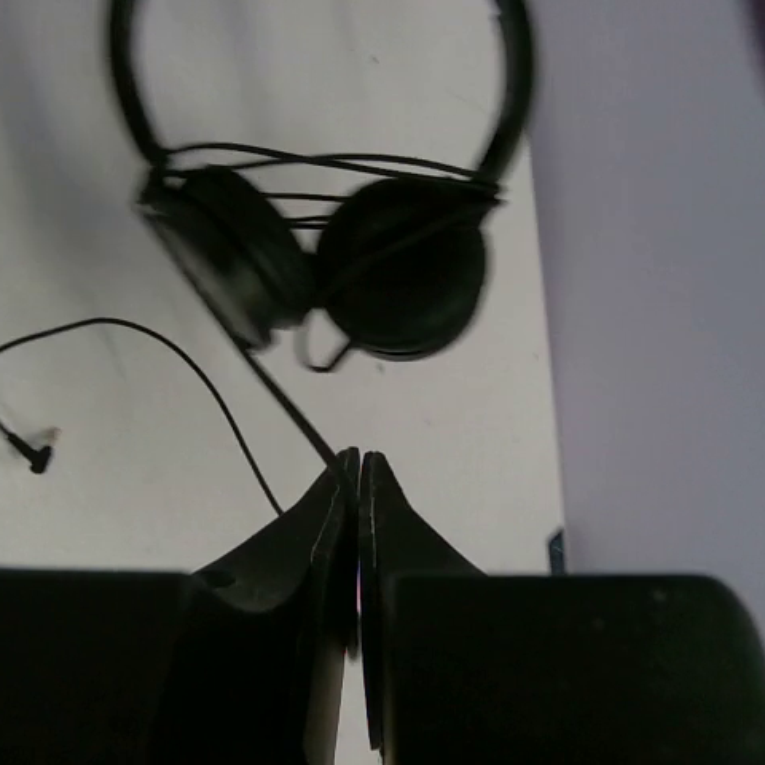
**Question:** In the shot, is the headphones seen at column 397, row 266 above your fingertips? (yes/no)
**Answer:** Yes.

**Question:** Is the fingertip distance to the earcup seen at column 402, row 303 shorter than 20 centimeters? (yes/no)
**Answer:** Yes.

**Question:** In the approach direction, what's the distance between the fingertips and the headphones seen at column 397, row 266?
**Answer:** Approximately 3.8 inches.

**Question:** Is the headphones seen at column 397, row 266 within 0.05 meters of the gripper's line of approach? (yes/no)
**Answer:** Yes.

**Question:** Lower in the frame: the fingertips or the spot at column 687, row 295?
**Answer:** The fingertips.

